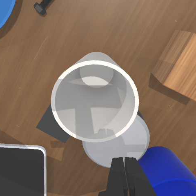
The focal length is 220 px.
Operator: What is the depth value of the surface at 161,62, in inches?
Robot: 10.2 in.
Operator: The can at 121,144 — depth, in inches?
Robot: 10.9 in.
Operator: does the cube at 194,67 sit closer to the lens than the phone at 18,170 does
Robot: Yes.
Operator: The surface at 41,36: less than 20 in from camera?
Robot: Yes.
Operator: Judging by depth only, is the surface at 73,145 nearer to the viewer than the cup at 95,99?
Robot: No.
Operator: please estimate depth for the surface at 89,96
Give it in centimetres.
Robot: 25.8 cm.
